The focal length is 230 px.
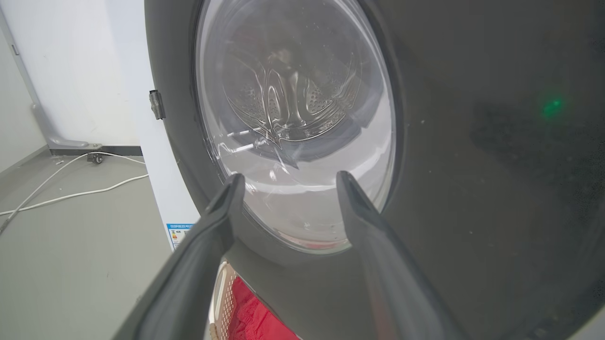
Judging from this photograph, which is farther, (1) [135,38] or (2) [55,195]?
(2) [55,195]

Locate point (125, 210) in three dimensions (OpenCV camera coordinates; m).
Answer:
(-0.600, 0.164, 0.777)

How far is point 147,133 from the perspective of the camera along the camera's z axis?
0.431 metres

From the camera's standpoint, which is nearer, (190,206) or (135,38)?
(135,38)

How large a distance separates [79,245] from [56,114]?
0.641m

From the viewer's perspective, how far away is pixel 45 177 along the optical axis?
34.80 inches

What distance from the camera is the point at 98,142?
101.2 centimetres

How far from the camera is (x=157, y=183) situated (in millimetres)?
492

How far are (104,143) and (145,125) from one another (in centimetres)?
85.0

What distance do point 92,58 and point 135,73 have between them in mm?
732

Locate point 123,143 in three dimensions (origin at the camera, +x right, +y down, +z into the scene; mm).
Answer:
(-804, -89, 1033)

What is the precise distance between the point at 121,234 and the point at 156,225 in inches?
3.82

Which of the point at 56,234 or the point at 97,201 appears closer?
the point at 56,234

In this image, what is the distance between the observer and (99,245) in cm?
65.2

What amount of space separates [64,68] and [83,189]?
0.469 meters

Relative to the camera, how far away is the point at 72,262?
0.597 m

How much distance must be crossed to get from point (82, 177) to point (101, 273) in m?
0.544

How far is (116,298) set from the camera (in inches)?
20.94

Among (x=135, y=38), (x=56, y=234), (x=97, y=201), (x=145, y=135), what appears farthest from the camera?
(x=97, y=201)

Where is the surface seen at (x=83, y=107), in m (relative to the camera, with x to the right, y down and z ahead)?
(-0.897, -0.230, 0.925)

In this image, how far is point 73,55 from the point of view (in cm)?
82.0

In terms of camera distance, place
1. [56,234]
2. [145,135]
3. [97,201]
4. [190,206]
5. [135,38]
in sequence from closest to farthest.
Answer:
[135,38] < [145,135] < [190,206] < [56,234] < [97,201]

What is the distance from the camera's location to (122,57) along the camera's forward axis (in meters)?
0.360
